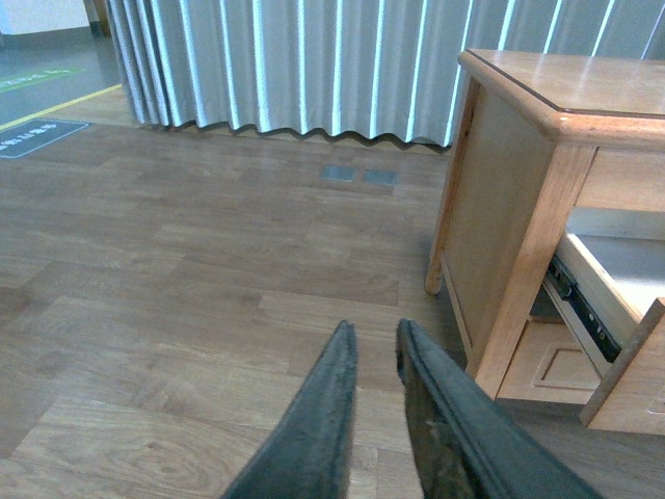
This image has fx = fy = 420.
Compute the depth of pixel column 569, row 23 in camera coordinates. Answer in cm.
165.4 cm

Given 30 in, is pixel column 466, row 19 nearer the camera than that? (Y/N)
N

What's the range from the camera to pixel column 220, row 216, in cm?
130.6 cm

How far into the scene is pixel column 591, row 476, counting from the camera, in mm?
613 mm

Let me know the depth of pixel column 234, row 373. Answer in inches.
30.3 in

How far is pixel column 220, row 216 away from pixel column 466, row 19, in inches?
49.5 in

